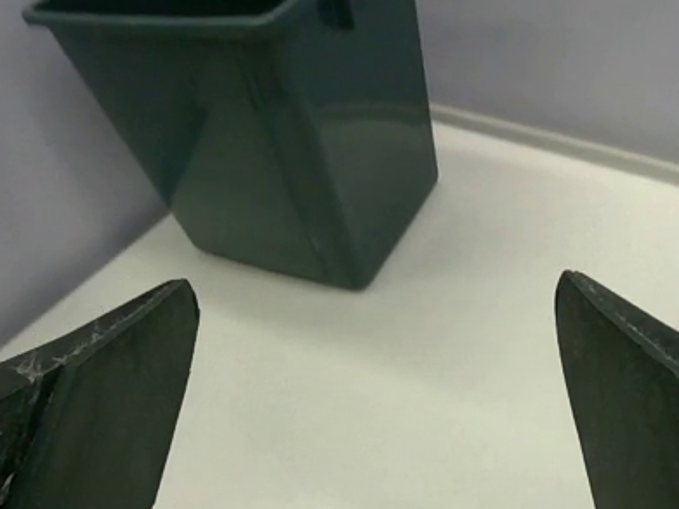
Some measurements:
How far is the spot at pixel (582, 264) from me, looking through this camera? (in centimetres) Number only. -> 69.6
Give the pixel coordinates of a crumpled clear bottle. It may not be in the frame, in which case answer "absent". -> absent
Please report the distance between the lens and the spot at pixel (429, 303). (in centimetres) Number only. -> 71.8
